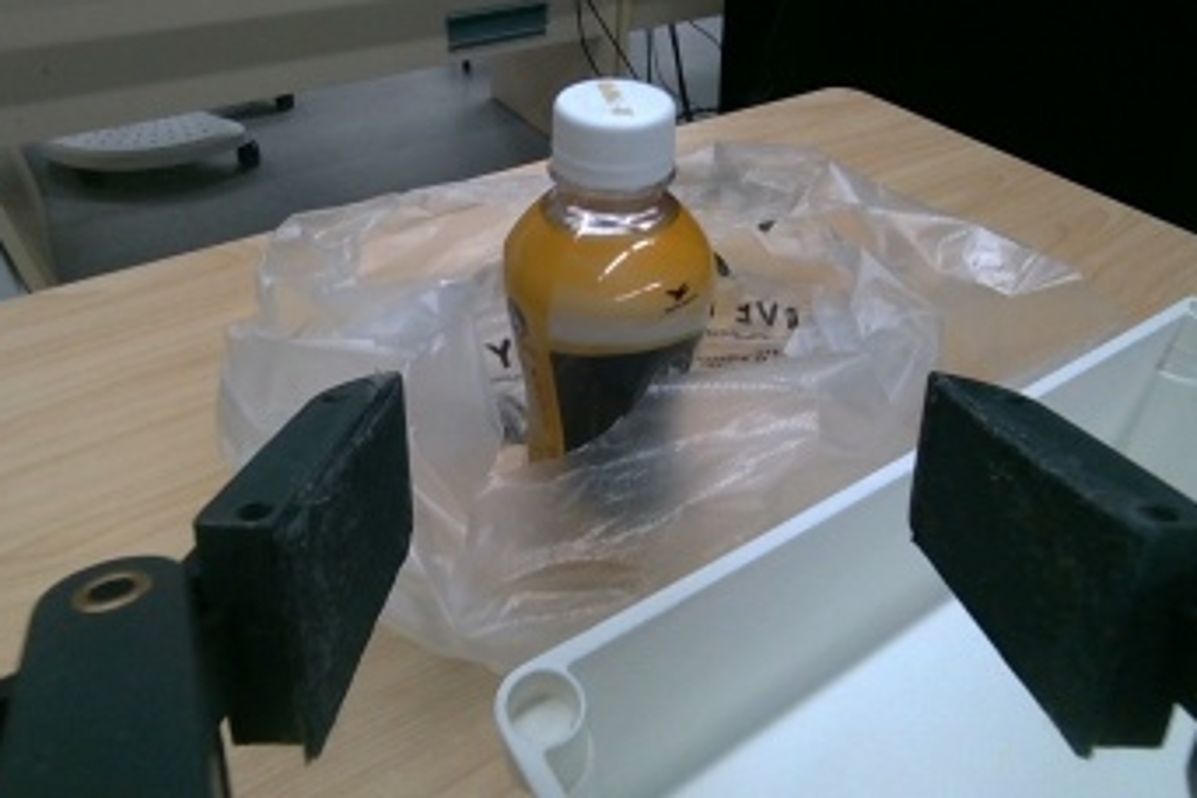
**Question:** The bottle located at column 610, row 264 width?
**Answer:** Probably around 5.3 centimetres.

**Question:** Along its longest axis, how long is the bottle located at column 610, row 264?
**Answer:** About 8.4 centimetres.

